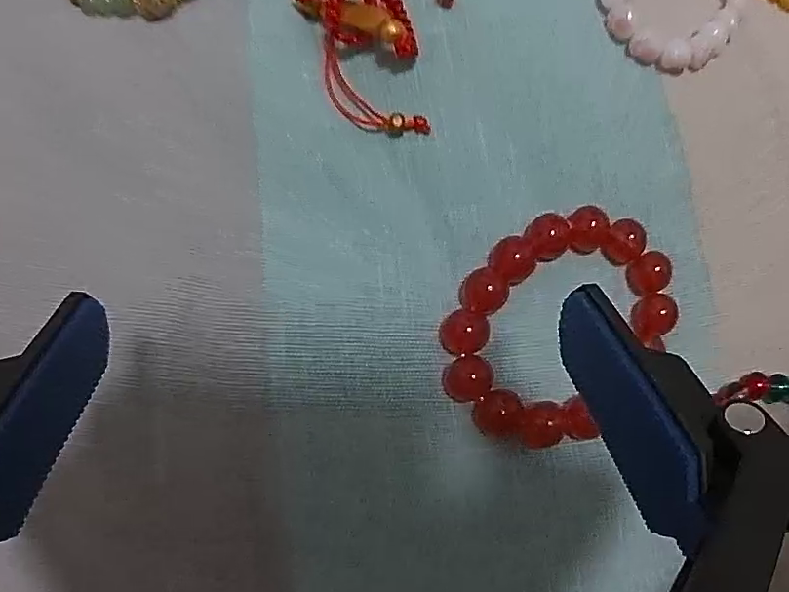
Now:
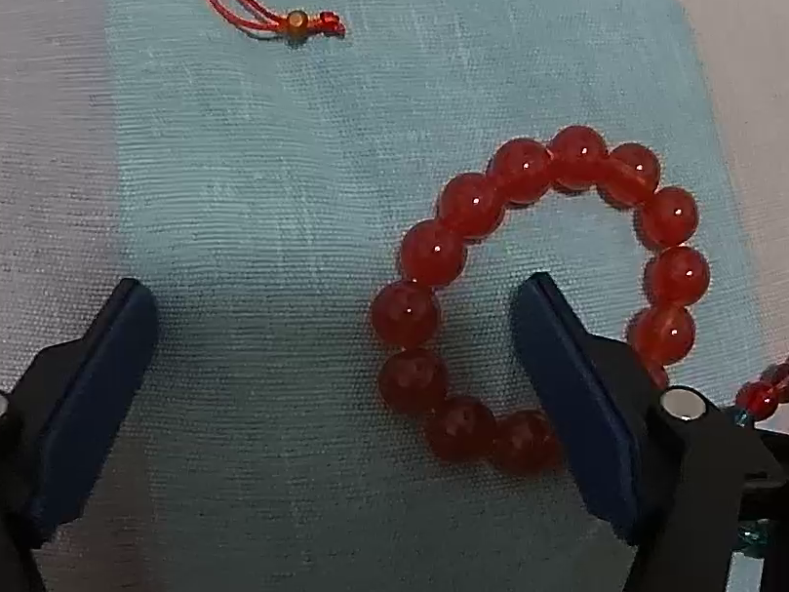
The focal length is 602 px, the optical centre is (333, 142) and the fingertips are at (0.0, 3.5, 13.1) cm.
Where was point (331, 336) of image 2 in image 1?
[412, 346]
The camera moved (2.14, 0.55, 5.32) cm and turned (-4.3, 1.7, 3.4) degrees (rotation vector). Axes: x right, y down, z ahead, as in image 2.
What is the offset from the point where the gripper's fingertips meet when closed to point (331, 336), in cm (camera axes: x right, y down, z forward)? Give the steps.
Match in image 1: (412, 346)
Lens distortion: too large to triangulate
Estimated depth ≈ 11.3 cm
Right of the camera ≈ 0.0 cm
Down from the camera ≈ 3.8 cm
From the fingertips = (right, down, depth) - fingertips = (0.0, 3.8, 11.3) - (0.0, 3.5, 13.1) = (0.0, 0.3, -1.8) cm
If I closed now, would that point be between the fingertips? yes
